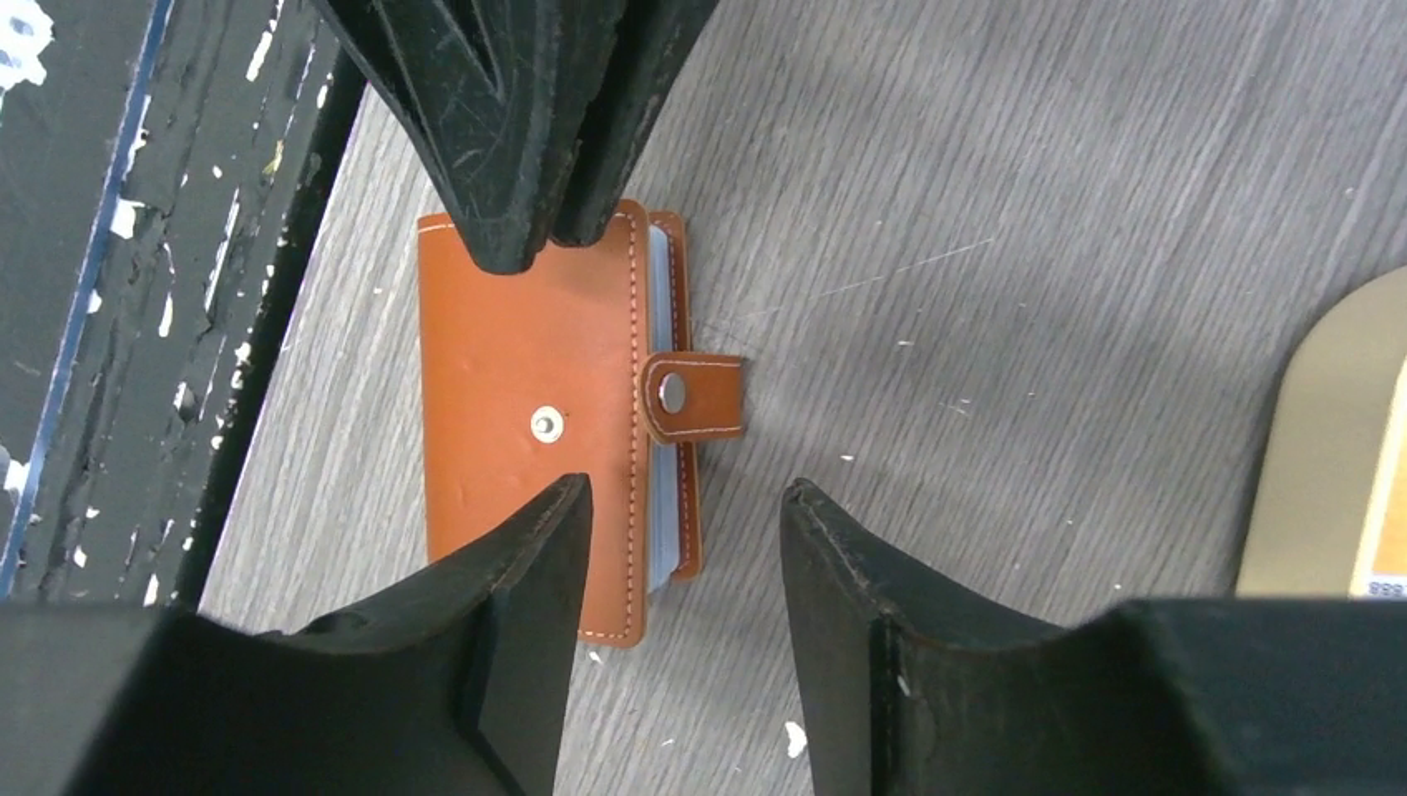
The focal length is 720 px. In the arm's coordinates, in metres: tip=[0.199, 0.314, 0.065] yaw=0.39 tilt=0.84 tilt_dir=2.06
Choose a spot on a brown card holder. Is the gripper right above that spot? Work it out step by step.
Brown card holder: pixel (545, 368)
Where the gripper would land: (705, 463)
Gap right in the picture ≈ -0.035 m
Gap up in the picture ≈ 0.026 m
Picture right, in the arm's axes = (cos(yaw), sin(yaw)) = (cos(0.39), sin(0.39)) = (0.925, 0.380)
Picture up, in the arm's axes = (-sin(yaw), cos(yaw)) = (-0.380, 0.925)
Move = gap right * picture right + gap up * picture up = -0.035 * (0.925, 0.380) + 0.026 * (-0.380, 0.925) = (-0.042, 0.011) m
Target = tip + move = (0.199, 0.314) + (-0.042, 0.011) = (0.157, 0.325) m
Distance to move = sqrt((-0.042)^2 + 0.011^2) = 0.043 m
Lined up (within 0.02 m)? 0.043 >= 0.02, so no
